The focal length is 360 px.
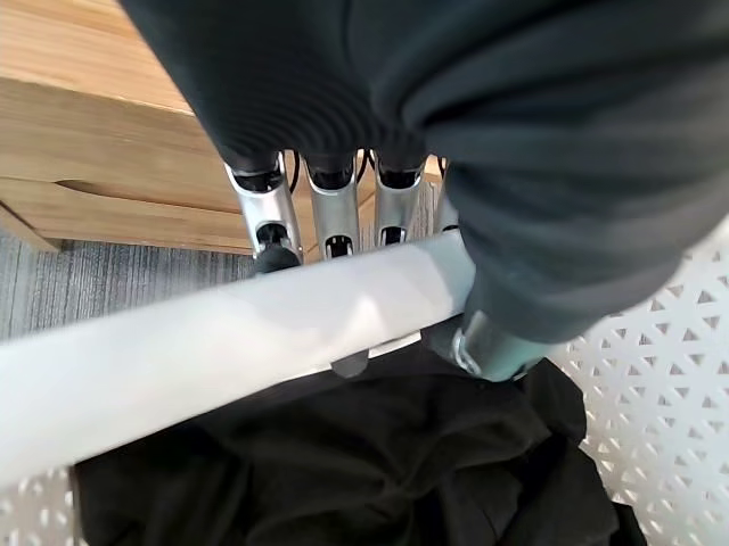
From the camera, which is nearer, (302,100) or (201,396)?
(302,100)

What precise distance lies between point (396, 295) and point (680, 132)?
0.207ft

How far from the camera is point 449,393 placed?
0.188m

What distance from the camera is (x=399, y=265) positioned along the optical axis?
92 millimetres

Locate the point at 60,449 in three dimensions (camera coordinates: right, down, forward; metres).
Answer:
(-0.068, 0.034, 0.077)

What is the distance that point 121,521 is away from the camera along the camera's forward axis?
13.8cm

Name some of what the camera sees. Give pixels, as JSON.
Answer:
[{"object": "rim bar", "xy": [227, 342]}]

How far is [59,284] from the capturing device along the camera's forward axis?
536 mm

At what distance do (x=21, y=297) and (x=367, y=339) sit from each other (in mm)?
655

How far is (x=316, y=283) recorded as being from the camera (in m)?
0.087

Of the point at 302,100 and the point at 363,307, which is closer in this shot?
the point at 302,100

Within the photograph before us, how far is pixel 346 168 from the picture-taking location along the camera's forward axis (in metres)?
0.110

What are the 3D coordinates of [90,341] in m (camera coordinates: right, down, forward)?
(-0.057, 0.009, 0.071)

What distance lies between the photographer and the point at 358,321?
91 millimetres

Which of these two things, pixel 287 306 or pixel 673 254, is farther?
pixel 287 306

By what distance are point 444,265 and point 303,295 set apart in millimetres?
37

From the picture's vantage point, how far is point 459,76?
4.0cm

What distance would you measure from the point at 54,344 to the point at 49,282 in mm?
625
